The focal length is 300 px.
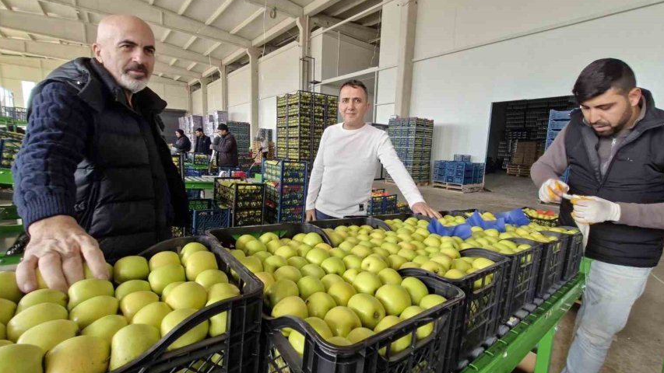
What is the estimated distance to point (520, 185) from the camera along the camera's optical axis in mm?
10157

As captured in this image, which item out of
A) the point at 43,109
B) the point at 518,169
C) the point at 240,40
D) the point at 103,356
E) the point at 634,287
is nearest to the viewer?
the point at 103,356

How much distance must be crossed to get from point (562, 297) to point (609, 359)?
1.50 meters

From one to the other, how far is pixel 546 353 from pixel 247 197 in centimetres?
392

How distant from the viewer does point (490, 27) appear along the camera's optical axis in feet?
27.5

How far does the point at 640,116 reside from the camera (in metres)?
1.54

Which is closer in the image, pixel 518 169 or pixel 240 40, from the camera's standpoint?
pixel 518 169

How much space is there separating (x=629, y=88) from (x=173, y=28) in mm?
15846

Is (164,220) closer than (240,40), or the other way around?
(164,220)

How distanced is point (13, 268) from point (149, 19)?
1272 cm

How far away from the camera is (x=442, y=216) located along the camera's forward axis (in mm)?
2156

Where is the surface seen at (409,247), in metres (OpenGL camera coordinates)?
(0.35, -0.28, -1.37)

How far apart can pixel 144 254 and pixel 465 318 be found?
3.34ft

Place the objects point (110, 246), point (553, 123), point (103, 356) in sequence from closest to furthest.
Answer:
point (103, 356), point (110, 246), point (553, 123)

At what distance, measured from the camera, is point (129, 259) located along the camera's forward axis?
89cm

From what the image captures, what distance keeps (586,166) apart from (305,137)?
7.97 meters

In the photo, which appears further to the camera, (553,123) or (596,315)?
(553,123)

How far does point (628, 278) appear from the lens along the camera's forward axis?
1656 mm

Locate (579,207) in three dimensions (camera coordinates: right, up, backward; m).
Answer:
(1.25, -0.10, -1.53)

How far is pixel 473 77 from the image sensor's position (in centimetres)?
893

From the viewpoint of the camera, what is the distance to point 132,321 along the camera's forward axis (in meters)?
0.67

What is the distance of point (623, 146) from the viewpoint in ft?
5.12

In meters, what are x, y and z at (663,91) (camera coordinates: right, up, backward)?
(6.66, 1.91, -6.05)
